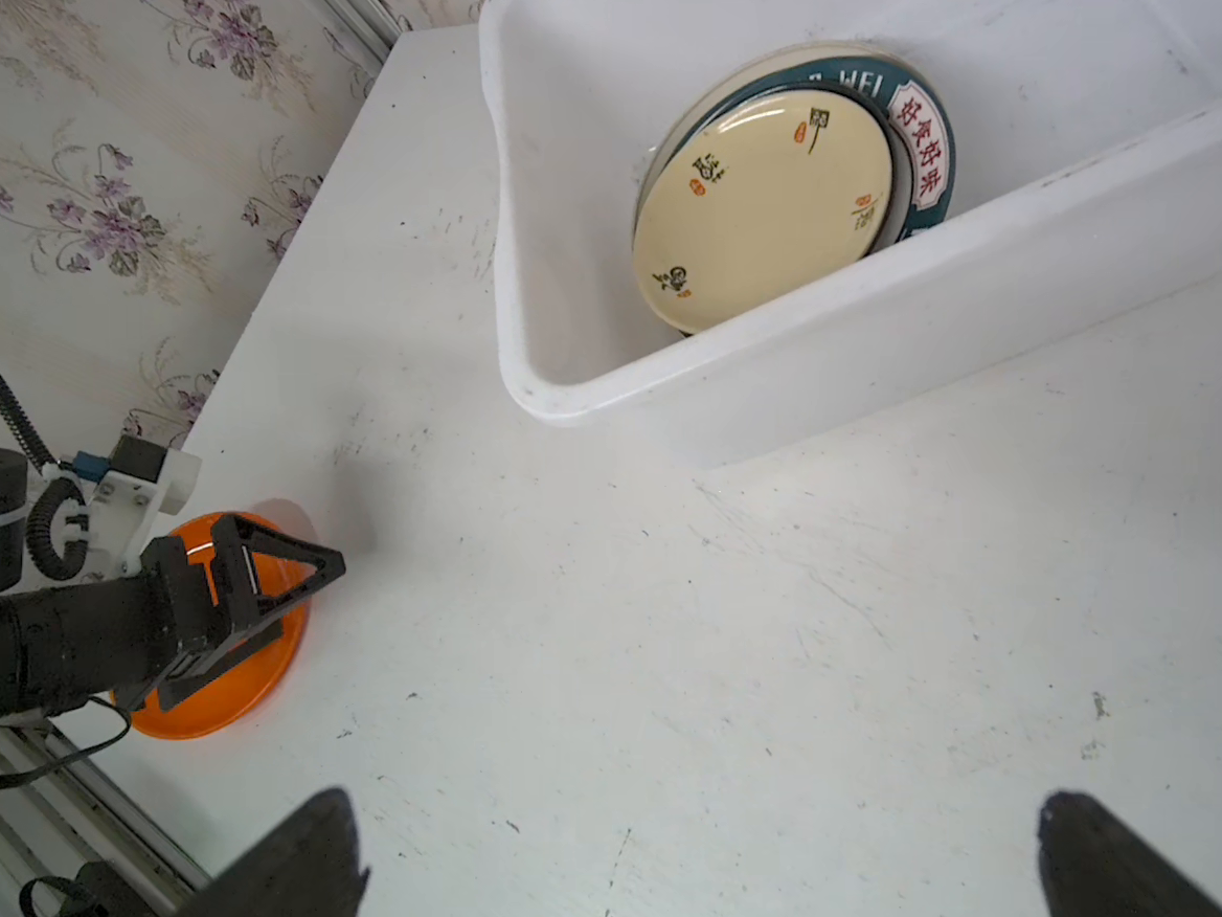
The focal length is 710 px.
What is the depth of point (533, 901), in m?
0.369
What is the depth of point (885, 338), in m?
0.303
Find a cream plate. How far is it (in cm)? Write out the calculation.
Position in the image: (766, 202)
Edges: (634, 257), (889, 141)
Size in pixels = √((889 − 634)² + (257 − 141)²) = 280 px
True size ≈ 15.3 cm
Depth = focal length × true size / size in pixels = 710 × 15.3 / 280 = 38.8 cm
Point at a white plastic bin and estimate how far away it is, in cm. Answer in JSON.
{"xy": [1205, 5], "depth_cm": 39.1}
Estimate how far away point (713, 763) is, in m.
0.357
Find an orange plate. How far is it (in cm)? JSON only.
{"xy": [215, 716], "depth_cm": 49.4}
